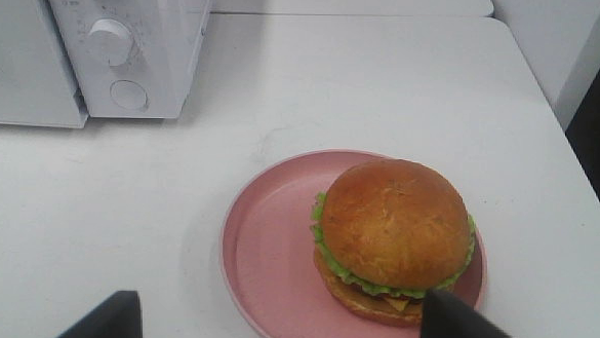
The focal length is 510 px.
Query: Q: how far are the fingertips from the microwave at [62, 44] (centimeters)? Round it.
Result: Approximately 44cm.
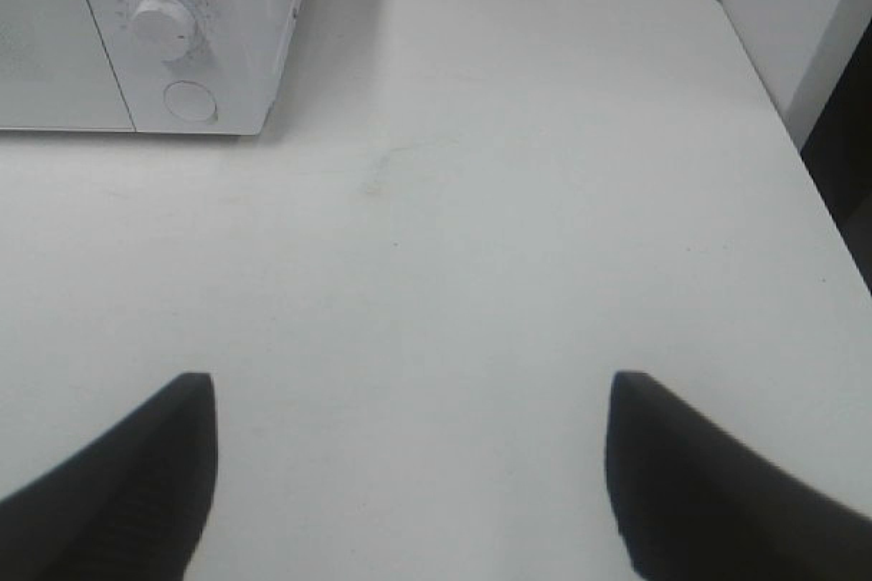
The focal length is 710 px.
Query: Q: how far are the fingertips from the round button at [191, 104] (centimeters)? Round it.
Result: Approximately 44cm.
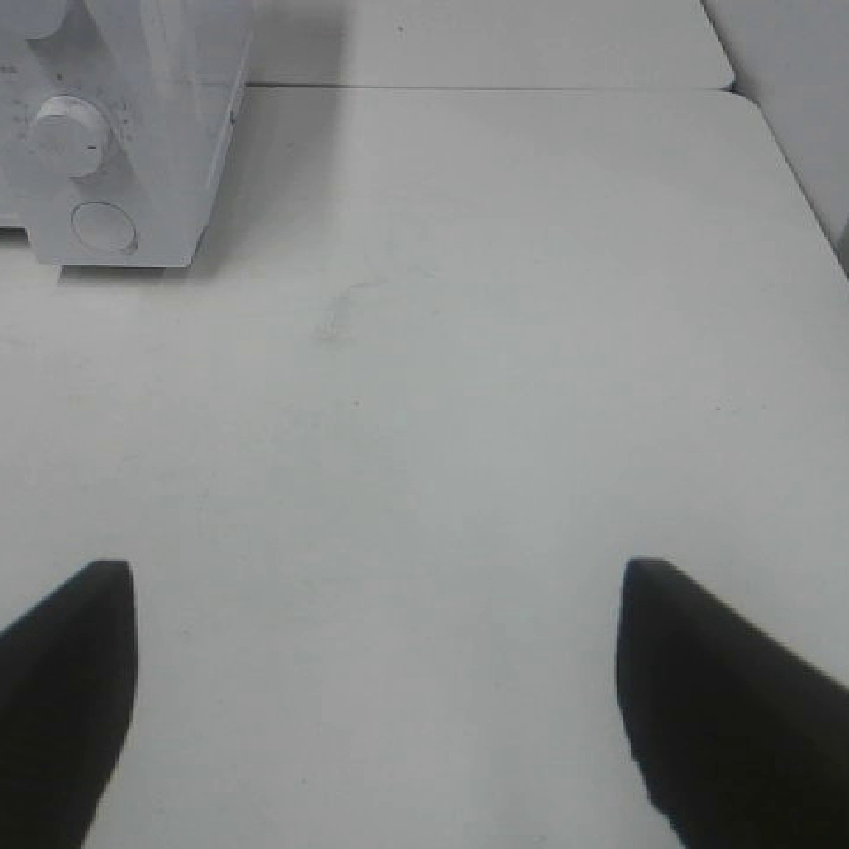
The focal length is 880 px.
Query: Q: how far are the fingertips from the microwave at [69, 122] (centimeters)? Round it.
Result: Approximately 39cm.
